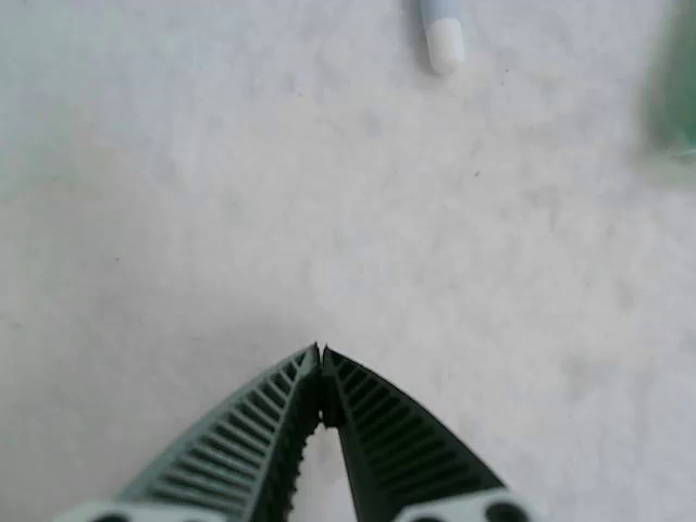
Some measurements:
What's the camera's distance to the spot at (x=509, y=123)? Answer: 153 mm
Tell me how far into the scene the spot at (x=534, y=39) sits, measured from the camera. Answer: 155 mm
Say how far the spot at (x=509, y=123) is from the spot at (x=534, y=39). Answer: 28 mm
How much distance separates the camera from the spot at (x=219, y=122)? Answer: 156 mm
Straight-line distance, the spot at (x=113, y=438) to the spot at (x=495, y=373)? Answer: 115 mm
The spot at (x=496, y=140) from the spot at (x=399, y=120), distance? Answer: 30 mm
